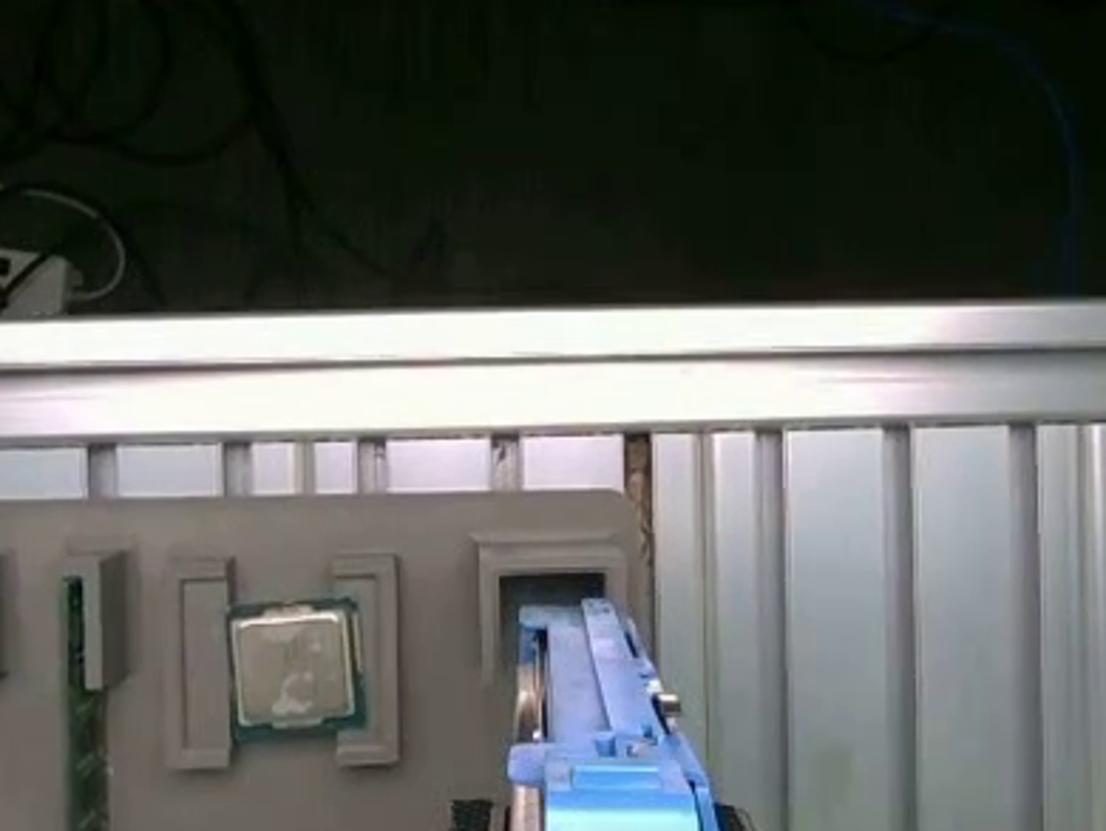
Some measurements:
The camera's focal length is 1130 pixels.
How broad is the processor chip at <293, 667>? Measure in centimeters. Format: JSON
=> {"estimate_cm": 3.5}
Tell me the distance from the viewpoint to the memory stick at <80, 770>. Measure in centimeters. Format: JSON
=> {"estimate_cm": 30.2}
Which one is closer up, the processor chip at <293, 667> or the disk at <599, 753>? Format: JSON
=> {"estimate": "disk"}
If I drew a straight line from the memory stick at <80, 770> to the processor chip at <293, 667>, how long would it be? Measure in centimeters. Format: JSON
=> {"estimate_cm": 6.2}
